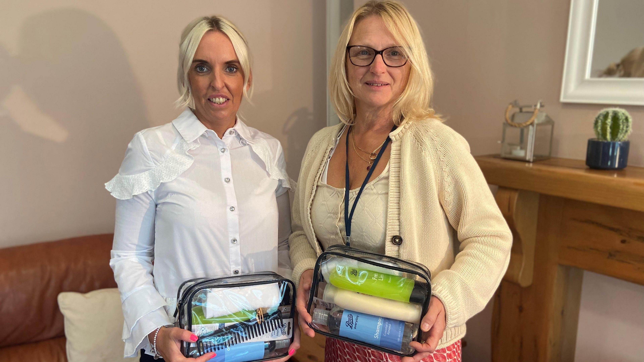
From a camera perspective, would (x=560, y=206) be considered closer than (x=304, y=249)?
No

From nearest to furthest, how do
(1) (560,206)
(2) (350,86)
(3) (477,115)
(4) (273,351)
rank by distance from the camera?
(4) (273,351), (2) (350,86), (1) (560,206), (3) (477,115)

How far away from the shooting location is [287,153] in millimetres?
2580

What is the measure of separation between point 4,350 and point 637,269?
234cm

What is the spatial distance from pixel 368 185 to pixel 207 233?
44 cm

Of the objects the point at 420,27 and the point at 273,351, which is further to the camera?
the point at 420,27

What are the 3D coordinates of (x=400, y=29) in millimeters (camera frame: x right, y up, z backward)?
(196, 379, -1109)

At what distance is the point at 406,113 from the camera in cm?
118

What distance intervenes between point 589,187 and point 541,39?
0.67 meters

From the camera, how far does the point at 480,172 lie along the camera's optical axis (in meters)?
1.08

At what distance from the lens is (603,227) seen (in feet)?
4.99

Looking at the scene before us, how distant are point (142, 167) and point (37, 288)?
41.4 inches

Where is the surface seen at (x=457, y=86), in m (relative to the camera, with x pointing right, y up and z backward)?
(0.62, 0.43, -2.04)

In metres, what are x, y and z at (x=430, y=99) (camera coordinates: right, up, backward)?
(0.34, 0.25, -1.38)

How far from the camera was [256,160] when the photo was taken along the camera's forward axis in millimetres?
1280

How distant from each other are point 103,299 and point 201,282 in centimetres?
112

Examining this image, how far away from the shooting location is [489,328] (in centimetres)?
207

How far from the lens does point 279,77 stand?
8.20ft

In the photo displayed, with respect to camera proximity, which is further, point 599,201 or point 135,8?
point 135,8

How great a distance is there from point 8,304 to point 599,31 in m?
2.40

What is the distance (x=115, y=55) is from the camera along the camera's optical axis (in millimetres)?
1986

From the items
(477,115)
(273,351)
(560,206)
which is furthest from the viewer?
(477,115)

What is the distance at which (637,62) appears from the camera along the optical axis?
1.44 m
